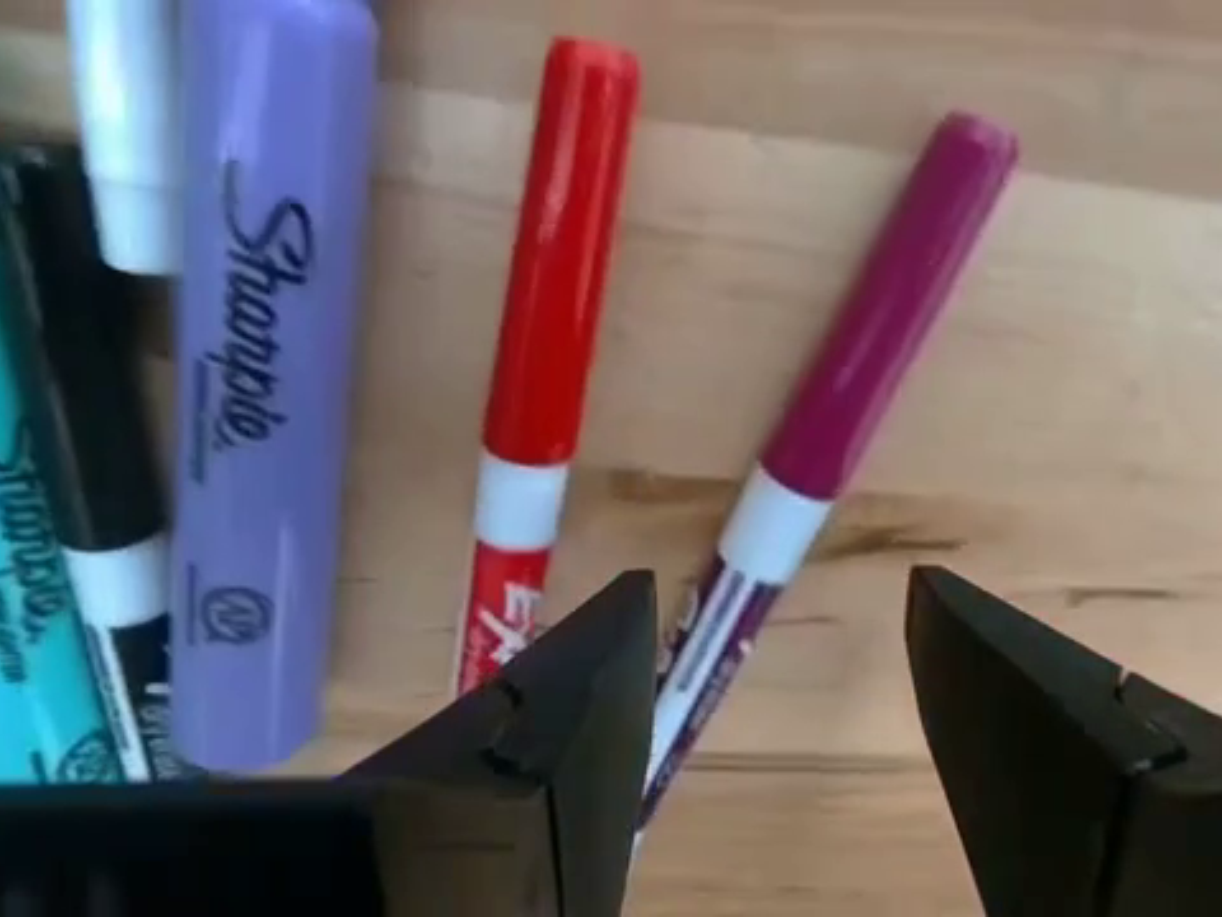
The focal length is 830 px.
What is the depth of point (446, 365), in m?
0.105
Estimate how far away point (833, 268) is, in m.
0.102
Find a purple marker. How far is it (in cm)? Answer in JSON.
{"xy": [276, 52], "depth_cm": 7.6}
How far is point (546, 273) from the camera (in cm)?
9.0
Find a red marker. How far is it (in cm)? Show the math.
Position in the image: (591, 75)
Edges: (497, 361), (587, 376)
Size in the image = sqrt((587 - 497)^2 + (376 - 361)^2) = 91 px
True size: about 1.0 cm
Depth = focal length * true size / size in the image = 830 * 1.0 / 91 = 9.1 cm
